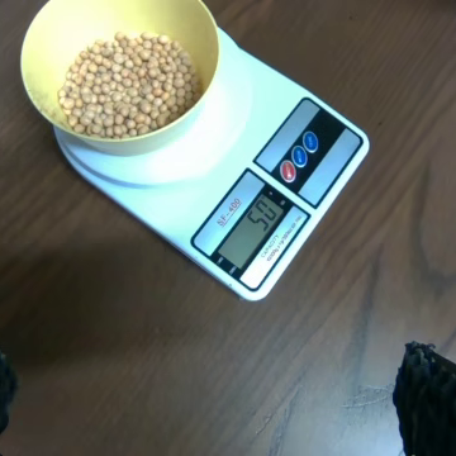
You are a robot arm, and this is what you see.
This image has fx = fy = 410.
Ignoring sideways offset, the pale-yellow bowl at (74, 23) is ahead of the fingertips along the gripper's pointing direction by 9.2 in.
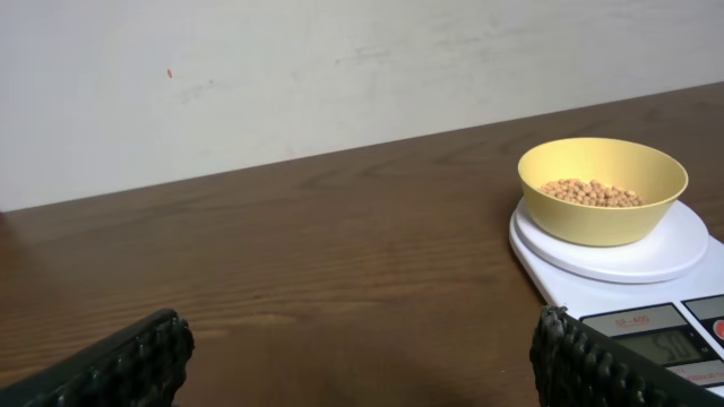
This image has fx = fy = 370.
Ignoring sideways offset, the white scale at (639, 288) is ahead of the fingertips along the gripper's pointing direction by 5.4 in.
